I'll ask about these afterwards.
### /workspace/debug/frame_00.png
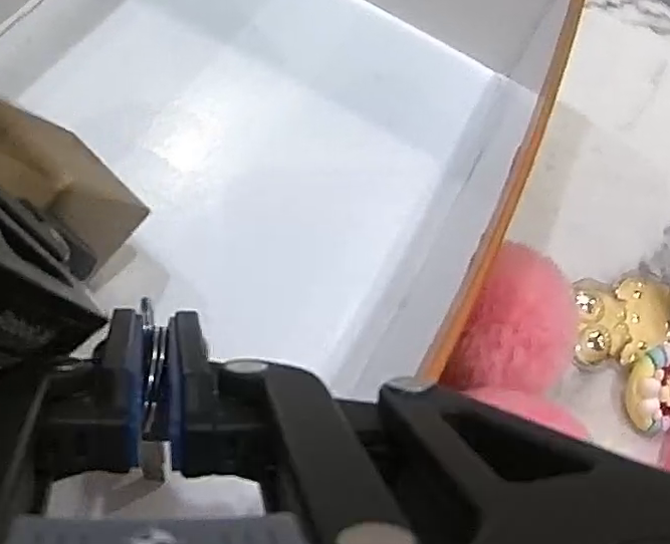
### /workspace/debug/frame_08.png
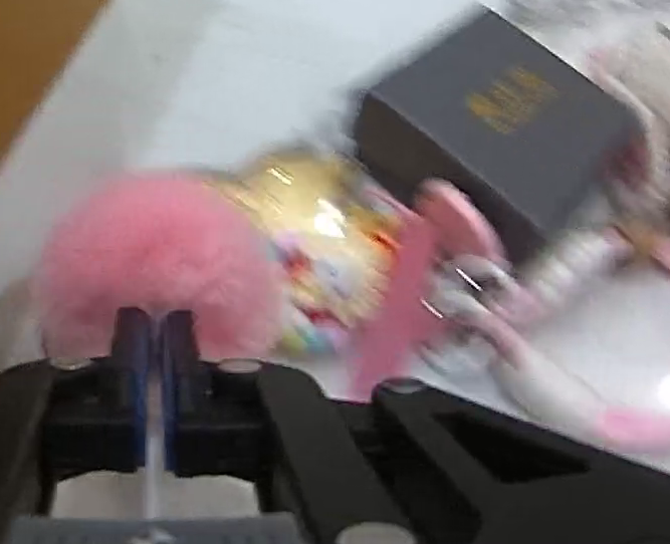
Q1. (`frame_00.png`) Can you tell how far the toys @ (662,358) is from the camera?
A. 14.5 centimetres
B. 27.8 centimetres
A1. B

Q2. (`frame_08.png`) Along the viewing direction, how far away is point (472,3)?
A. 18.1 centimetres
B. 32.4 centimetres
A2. B

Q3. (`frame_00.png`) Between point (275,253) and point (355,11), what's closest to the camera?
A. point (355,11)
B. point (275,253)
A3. B

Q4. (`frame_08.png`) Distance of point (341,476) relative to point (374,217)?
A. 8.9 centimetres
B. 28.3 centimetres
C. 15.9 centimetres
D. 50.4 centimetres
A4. C

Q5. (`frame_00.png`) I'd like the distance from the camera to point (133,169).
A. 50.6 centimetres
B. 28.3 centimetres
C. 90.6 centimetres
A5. B

